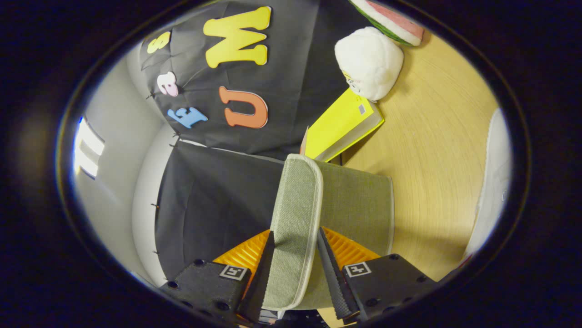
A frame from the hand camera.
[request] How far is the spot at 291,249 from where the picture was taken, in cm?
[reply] 12.4 centimeters.
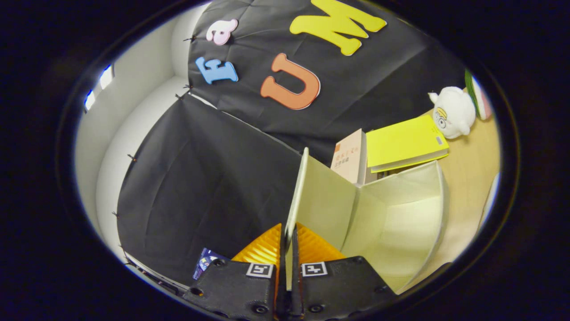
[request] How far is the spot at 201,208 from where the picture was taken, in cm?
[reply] 75.9 centimeters.
